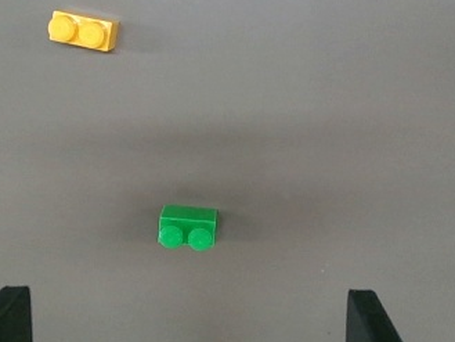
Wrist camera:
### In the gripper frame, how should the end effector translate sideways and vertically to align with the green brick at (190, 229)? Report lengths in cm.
2.9 to the left, 11.8 down

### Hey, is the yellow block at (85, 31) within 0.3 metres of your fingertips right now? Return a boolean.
false

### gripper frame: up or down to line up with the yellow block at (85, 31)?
up

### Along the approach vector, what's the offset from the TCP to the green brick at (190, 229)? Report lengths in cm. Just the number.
41.7

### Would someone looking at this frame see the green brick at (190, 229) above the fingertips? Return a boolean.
true

